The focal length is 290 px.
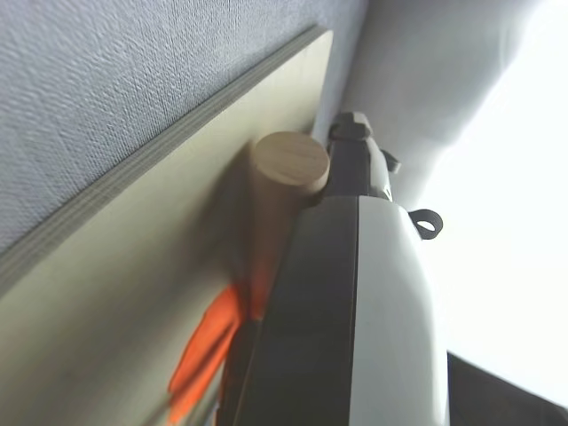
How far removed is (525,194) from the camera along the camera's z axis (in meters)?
0.255

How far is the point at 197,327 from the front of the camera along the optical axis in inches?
5.08

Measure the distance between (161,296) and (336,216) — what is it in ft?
0.197

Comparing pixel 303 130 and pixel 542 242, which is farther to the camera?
pixel 542 242

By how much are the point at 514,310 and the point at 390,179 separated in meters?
0.273

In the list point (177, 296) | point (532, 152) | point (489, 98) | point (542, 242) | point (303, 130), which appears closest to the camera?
point (177, 296)

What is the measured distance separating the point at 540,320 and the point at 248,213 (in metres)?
0.445

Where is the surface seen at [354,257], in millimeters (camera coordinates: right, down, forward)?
(11, 8, 65)

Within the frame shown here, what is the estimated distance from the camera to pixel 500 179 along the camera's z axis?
252 millimetres

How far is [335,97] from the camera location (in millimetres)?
213

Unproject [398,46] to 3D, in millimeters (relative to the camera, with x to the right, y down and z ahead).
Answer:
(64, -124, 199)

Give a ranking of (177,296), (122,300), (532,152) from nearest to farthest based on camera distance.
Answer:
(122,300) → (177,296) → (532,152)

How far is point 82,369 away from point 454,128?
26.0 centimetres

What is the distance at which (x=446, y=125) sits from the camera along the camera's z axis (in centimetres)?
22.7

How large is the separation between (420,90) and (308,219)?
192 mm

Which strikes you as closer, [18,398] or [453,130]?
[18,398]

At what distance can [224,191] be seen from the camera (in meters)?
0.098

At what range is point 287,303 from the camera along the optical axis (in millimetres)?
60

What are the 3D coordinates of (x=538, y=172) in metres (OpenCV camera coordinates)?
(0.195, -0.043, 0.236)

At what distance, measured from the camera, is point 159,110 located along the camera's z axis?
65 millimetres

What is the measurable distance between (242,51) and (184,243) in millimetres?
60

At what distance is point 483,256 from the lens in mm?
330

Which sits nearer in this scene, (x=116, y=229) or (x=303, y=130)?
(x=116, y=229)
